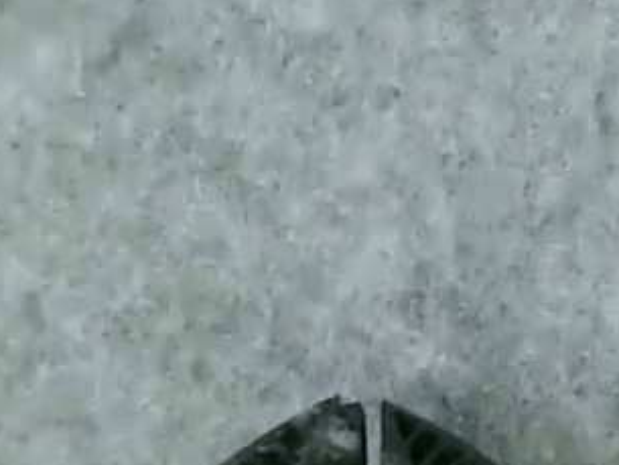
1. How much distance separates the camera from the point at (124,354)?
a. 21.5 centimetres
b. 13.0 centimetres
b. 13.0 centimetres
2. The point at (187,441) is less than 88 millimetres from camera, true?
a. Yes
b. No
b. No
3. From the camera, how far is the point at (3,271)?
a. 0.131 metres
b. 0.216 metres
a. 0.131 metres
